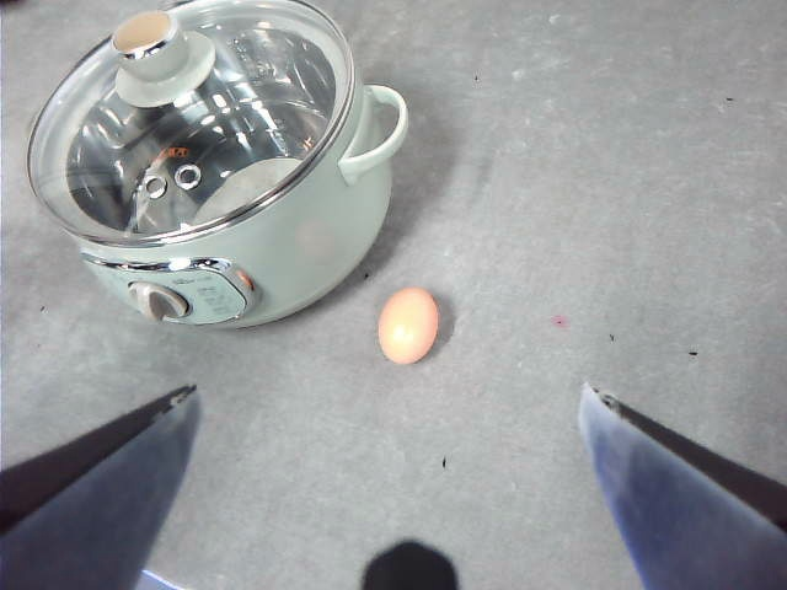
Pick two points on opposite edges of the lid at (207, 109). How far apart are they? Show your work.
Physical size: about 23.4 cm
Endpoints: (30, 176), (349, 57)
Size in pixels = sqrt((349 - 30)^2 + (176 - 57)^2) = 340 px
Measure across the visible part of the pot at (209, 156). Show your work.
Physical size: about 23.0 cm
Endpoints: (96, 274), (348, 46)
Size in pixels = sqrt((348 - 96)^2 + (274 - 46)^2) = 340 px
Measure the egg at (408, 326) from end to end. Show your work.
Physical size: about 5.5 cm
Endpoints: (408, 288), (408, 363)
Size in pixels = 363 - 288 = 75 px
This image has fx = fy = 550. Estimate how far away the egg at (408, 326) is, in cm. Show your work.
Depth = focal length * physical size / size in pixels = 550 * 5.5 / 75 = 40.3 cm
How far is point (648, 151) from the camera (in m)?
0.466
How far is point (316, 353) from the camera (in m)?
0.431
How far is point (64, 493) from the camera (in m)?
0.081
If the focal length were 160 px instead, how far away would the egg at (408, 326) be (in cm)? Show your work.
Depth = focal length * physical size / size in pixels = 160 * 5.5 / 75 = 11.7 cm
